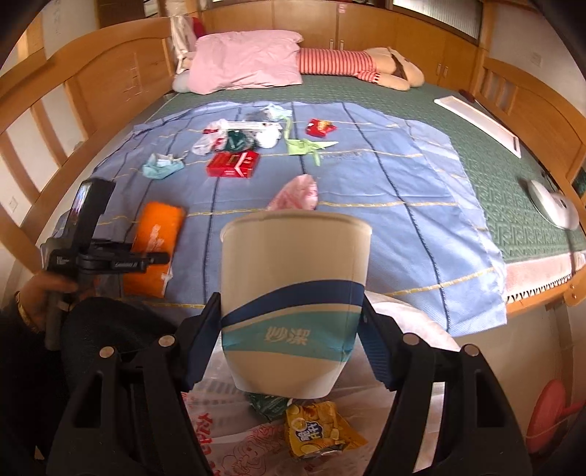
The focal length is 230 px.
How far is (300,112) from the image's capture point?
1.885ft

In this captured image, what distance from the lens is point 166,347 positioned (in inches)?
2.62

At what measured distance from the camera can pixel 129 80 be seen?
21.21 inches

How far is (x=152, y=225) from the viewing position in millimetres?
285

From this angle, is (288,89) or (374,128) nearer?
(374,128)

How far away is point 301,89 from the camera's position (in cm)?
73.9

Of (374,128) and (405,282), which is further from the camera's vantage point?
(374,128)

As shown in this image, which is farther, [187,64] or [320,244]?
[187,64]

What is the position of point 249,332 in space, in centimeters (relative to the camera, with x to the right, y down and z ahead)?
(-1.7, 4.0, 8.7)

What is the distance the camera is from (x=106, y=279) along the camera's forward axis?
0.277 meters

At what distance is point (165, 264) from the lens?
0.278m

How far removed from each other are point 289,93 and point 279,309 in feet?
2.719

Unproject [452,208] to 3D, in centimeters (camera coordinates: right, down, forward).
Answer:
(31.3, -5.7, 35.2)

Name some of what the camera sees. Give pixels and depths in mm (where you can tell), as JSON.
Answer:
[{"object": "pink pillow", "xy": [245, 62], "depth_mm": 723}, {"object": "white plastic bag", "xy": [227, 439]}, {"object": "yellow chip packet", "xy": [319, 428]}, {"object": "orange packet", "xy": [154, 234], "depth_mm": 282}, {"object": "striped plush toy", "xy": [359, 66], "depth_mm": 833}, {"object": "white board", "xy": [480, 125]}]

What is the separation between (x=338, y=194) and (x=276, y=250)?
308mm

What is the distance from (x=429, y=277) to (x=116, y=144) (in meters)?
0.934

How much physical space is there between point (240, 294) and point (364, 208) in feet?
1.009

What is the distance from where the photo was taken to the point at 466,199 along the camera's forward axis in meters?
0.367
